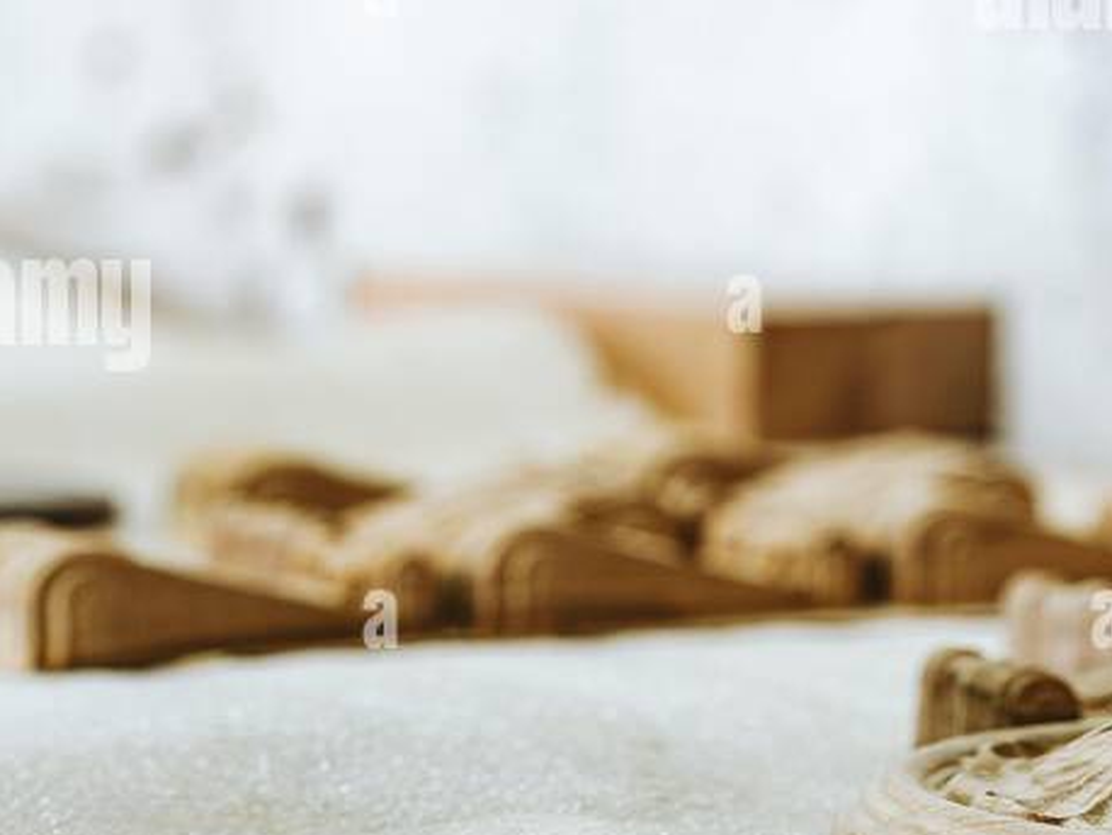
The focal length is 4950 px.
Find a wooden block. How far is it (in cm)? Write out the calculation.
Position in the image: (763, 360)
Opposite edges: (358, 297), (989, 392)
Apparent size = √((989 - 358)² + (392 - 297)²) = 638 px
Actual size ≈ 17.0 cm
Distance from the camera = focal length × actual size / apparent size = 4950 × 17.0 / 638 = 131.9 cm
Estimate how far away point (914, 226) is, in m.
1.391
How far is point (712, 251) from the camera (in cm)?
147.9
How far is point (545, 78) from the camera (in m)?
1.558
